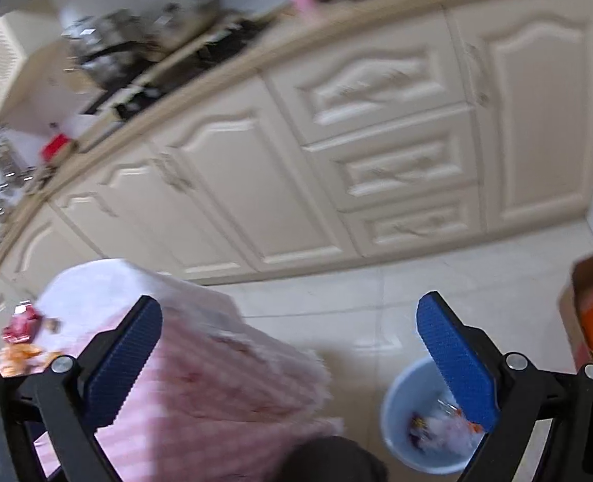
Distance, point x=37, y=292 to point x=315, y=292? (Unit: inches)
47.3 in.
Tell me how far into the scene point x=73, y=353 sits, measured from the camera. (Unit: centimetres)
31.5 cm.
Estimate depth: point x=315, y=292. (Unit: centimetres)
115.2 cm.
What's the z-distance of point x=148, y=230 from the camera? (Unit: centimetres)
114.6 cm.
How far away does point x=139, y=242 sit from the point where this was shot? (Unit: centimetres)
123.0 cm.
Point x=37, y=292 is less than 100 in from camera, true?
Yes.
